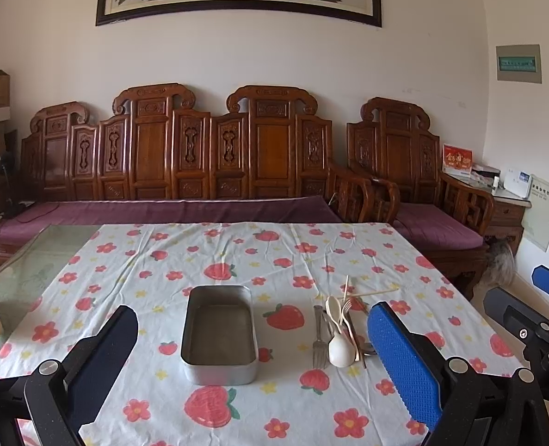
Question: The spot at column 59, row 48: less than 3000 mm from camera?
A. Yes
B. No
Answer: A

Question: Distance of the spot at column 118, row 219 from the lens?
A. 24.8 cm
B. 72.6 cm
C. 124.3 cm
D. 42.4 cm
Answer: C

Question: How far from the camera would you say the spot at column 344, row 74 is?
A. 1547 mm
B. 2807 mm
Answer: A

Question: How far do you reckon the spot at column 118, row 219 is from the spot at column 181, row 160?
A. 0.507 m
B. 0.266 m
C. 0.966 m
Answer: A

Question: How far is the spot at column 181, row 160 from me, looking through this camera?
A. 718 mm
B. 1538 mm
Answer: B

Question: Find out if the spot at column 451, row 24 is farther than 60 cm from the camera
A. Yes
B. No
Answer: A

